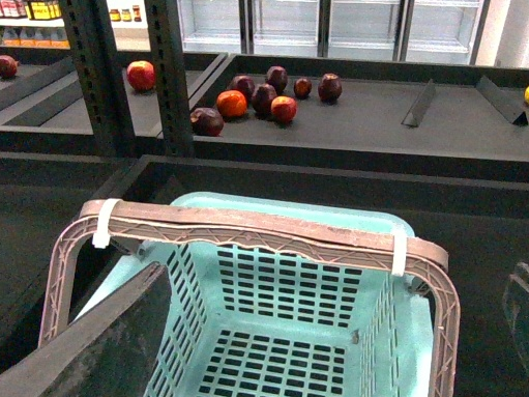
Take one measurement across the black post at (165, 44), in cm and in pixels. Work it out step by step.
Real span ≈ 5.5 cm
Opposite edges: (150, 46), (181, 42)
Span in pixels = sqrt((181 - 150)^2 + (46 - 42)^2) = 31 px
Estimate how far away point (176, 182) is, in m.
0.84
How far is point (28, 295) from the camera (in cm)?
53.9
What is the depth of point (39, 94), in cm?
142.0
